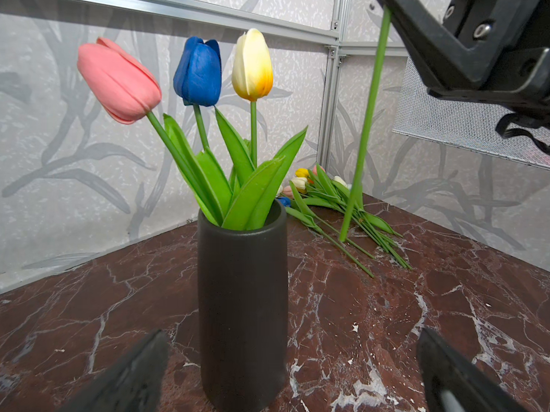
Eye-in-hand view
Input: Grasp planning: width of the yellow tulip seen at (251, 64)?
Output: Probably around 2.9 cm.
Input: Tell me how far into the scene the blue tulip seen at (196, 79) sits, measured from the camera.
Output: 17.6 cm from the camera.
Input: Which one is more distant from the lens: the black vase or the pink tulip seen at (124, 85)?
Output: The black vase is further.
